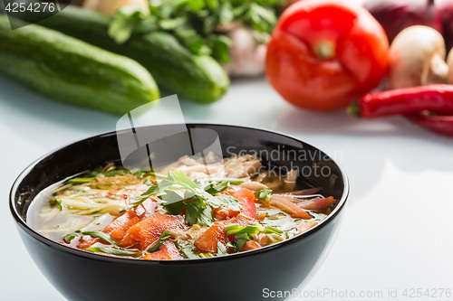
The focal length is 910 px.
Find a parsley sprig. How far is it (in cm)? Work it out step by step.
Position in the image: (191, 197)
Opposite edges: (146, 191), (241, 206)
Apparent size = √((241 − 146)² + (206 − 191)²) = 96 px
Physical size ≈ 4.1 cm
Distance from the camera = focal length × physical size / apparent size = 910 × 4.1 / 96 = 38.9 cm
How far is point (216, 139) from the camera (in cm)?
45.0
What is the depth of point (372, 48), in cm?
66.2
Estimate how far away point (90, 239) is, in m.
0.37
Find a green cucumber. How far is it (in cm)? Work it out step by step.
Position in the image: (148, 54)
Opposite edges: (23, 16), (226, 89)
Apparent size = √((226 − 23)² + (89 − 16)²) = 216 px
Physical size ≈ 17.8 cm
Distance from the camera = focal length × physical size / apparent size = 910 × 17.8 / 216 = 75.0 cm
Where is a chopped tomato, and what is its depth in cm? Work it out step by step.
Position in the image: (151, 230)
Opposite edges: (120, 242), (183, 216)
Apparent size = √((183 − 120)² + (242 − 216)²) = 68 px
Physical size ≈ 2.8 cm
Distance from the camera = focal length × physical size / apparent size = 910 × 2.8 / 68 = 37.5 cm
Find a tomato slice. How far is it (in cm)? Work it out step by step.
Position in the image: (219, 226)
Opposite edges: (200, 252), (255, 197)
Apparent size = √((255 − 200)² + (252 − 197)²) = 78 px
Physical size ≈ 3.1 cm
Distance from the camera = focal length × physical size / apparent size = 910 × 3.1 / 78 = 36.2 cm
